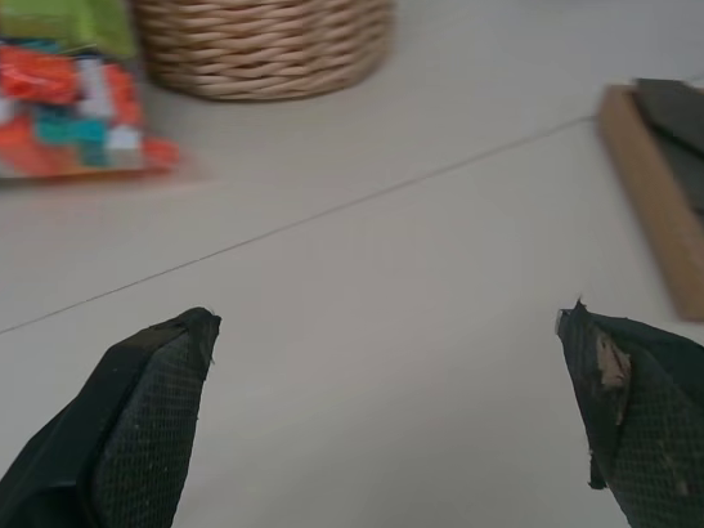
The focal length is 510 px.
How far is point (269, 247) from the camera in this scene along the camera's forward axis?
0.785 feet

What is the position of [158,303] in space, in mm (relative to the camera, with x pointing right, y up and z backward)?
(-83, -17, -217)

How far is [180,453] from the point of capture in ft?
0.27

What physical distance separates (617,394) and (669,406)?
0.01 meters

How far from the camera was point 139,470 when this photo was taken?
0.217 feet

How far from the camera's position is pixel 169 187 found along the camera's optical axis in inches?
10.44

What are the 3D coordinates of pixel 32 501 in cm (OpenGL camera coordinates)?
(-3.5, -2.6, -5.4)

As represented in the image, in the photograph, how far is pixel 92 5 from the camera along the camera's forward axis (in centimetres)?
23.9

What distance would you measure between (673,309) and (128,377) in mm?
222

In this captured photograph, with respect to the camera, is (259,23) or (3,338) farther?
(259,23)

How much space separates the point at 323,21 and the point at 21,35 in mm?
162

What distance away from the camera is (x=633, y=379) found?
76 mm

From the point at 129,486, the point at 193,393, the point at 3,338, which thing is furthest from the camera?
the point at 3,338

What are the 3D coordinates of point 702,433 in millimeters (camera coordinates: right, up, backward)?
(43, -21, -62)

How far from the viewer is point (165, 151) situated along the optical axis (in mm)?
259

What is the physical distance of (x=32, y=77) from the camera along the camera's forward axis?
0.734 ft

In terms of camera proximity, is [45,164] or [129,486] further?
[45,164]

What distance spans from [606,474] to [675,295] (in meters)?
0.17

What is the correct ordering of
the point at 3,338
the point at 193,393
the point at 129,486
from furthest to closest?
the point at 3,338 → the point at 193,393 → the point at 129,486

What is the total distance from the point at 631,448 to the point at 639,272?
18.0cm

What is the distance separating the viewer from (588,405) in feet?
0.29

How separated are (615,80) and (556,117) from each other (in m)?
0.07

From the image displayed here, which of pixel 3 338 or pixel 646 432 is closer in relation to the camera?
pixel 646 432
